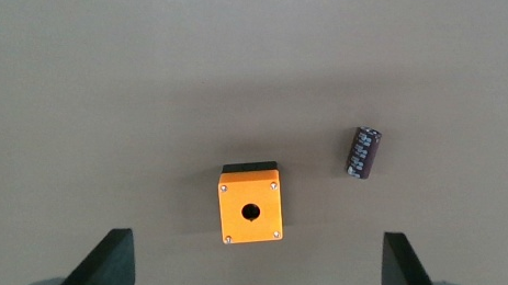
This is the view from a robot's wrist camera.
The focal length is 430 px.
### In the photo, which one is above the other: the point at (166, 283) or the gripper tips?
The gripper tips.

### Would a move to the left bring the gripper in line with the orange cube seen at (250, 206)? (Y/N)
Y.

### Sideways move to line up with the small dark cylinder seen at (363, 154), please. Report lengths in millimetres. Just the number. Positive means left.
-107

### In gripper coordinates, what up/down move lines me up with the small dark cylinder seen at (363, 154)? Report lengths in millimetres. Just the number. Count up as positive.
-66

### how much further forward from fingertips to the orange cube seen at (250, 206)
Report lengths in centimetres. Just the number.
34.0

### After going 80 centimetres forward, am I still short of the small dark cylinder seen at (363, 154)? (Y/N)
N.

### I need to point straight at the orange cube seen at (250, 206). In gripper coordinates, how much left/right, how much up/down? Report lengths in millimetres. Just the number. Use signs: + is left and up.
(34, -124)

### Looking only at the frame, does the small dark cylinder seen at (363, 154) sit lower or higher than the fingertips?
Higher.

